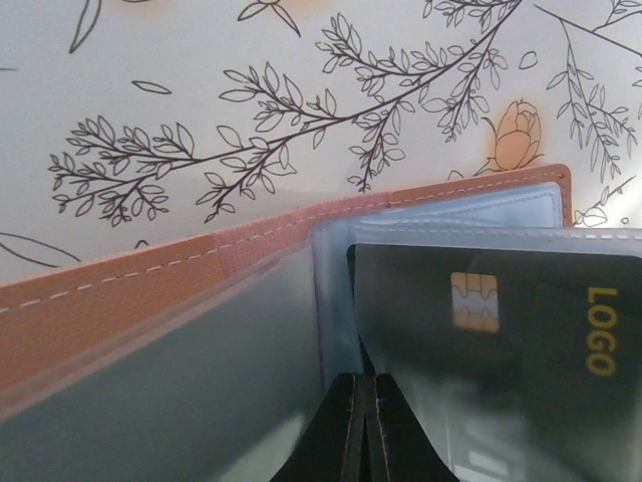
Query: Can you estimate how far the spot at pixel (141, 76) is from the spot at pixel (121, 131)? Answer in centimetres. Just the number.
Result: 1.0
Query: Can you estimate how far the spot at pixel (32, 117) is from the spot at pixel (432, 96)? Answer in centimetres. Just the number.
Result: 7.7
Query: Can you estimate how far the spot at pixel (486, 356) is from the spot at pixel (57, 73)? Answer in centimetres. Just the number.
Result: 8.6
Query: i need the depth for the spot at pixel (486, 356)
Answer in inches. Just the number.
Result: 3.1
